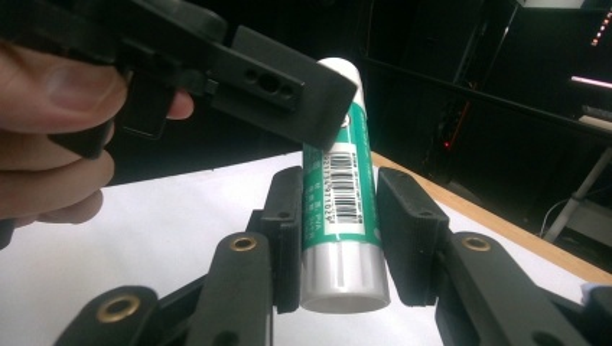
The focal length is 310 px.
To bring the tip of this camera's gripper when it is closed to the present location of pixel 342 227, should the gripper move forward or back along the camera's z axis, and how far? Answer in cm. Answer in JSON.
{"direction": "back", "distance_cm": 3.6}

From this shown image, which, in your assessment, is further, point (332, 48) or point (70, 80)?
point (332, 48)

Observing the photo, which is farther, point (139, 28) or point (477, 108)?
point (477, 108)

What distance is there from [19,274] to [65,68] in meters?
0.22

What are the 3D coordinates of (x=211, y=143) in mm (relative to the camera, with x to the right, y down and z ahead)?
(-368, -114, 1207)

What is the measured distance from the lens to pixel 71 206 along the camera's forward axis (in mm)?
129

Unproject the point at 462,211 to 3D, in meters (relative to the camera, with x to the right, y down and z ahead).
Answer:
(0.239, 0.059, 0.481)

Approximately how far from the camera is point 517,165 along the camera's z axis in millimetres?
1616

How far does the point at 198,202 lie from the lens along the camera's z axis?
337 millimetres

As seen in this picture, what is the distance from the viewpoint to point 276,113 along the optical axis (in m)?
0.09

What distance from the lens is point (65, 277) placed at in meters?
0.22

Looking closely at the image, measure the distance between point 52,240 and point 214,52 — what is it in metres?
0.26

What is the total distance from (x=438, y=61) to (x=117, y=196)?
137.6cm

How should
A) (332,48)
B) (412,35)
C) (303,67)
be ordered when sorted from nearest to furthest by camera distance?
(303,67) → (412,35) → (332,48)

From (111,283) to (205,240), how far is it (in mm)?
81

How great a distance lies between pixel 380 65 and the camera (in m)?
1.27

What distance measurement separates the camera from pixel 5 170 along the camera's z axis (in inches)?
4.00

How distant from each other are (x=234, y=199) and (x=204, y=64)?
0.939 feet

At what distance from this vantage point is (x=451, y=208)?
44.2cm

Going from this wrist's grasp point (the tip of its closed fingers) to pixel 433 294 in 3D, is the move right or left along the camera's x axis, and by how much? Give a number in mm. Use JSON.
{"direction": "right", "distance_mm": 22}

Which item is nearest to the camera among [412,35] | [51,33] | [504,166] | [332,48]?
[51,33]

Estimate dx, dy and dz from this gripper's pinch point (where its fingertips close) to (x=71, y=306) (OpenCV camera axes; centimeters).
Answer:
(-16.4, 8.2, 9.3)

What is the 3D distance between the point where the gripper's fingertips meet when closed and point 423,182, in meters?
0.49

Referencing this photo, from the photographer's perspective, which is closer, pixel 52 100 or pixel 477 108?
pixel 52 100

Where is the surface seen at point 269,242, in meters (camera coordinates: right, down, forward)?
(-0.008, 0.015, 0.066)

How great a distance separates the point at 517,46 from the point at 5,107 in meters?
2.09

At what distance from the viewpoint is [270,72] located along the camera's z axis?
8.8cm
